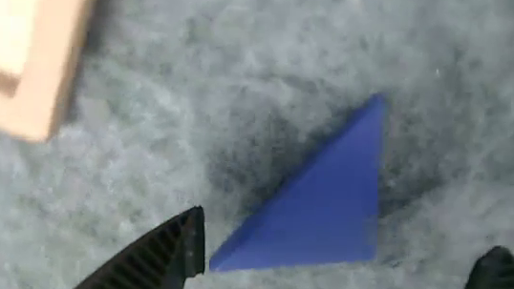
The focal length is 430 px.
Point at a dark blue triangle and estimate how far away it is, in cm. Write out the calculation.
Position in the image: (321, 202)
Edges: (290, 177), (372, 258)
Apparent span = √((372 - 290)² + (258 - 177)²) = 115 px
True span ≈ 3.4 cm
Depth = focal length × true span / apparent span = 430 × 3.4 / 115 = 12.7 cm
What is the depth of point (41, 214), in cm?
13.3
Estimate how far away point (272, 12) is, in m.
0.109
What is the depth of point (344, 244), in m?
0.124
